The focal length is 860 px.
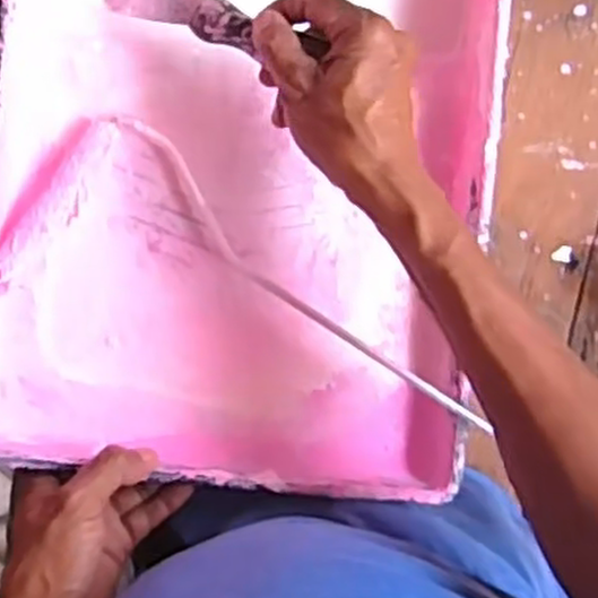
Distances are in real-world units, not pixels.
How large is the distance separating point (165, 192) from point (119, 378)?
10.9 cm

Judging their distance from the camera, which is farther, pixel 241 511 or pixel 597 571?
pixel 241 511

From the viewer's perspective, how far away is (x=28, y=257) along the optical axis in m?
0.47

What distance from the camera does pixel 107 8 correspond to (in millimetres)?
492

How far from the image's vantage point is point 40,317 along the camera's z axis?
18.73 inches

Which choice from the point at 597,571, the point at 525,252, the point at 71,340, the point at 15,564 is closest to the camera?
the point at 597,571

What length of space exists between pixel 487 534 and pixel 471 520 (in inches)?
0.44

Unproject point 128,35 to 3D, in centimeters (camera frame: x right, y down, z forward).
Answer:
(-10.2, -15.7, 49.8)

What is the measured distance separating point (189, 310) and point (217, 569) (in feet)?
0.52

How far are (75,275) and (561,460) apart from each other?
0.27m

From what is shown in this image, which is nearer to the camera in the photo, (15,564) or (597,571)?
(597,571)

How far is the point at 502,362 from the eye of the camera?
1.225 feet

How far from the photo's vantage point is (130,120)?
48.4 centimetres

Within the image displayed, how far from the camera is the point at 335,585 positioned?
362 mm

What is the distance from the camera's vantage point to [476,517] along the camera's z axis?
0.53 metres

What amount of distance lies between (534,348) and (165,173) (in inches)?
9.24

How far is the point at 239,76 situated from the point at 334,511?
0.25 m

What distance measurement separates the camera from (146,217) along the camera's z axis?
1.618 ft

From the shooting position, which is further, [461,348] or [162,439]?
[162,439]

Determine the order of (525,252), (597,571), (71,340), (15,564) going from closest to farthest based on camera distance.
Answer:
(597,571) < (15,564) < (71,340) < (525,252)

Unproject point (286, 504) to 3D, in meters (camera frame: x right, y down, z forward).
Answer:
(-0.007, 0.112, 0.486)

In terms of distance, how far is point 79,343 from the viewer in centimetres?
48.1

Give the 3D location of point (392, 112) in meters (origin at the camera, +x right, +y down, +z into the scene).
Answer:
(0.044, -0.088, 0.398)
